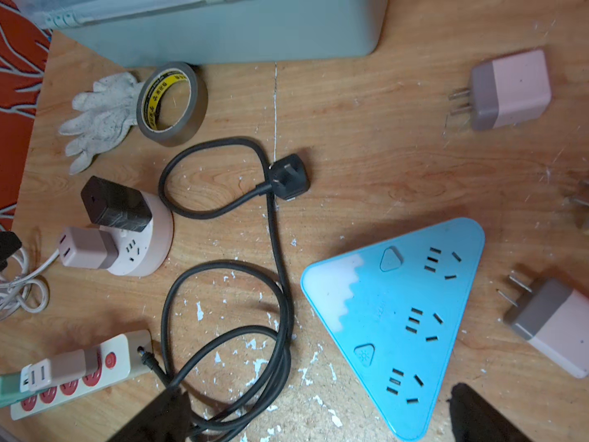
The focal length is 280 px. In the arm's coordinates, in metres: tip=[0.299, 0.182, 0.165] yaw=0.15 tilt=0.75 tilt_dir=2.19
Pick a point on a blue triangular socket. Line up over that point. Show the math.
Blue triangular socket: pixel (396, 317)
Where the gripper would land: (380, 347)
Error right in the picture: about 0.012 m
Error up in the picture: about 0.019 m
Picture right, in the arm's axes = (cos(yaw), sin(yaw)) = (cos(0.15), sin(0.15)) = (0.989, 0.149)
Picture up, in the arm's axes = (-sin(yaw), cos(yaw)) = (-0.149, 0.989)
Move = error right * picture right + error up * picture up = 0.012 * (0.989, 0.149) + 0.019 * (-0.149, 0.989) = (0.009, 0.021) m
Target = tip + move = (0.299, 0.182) + (0.009, 0.021) = (0.308, 0.203) m
Length of the move = sqrt(0.009^2 + 0.021^2) = 0.023 m
Lined up to begin with (within 0.02 m)? 0.023 >= 0.02, so no
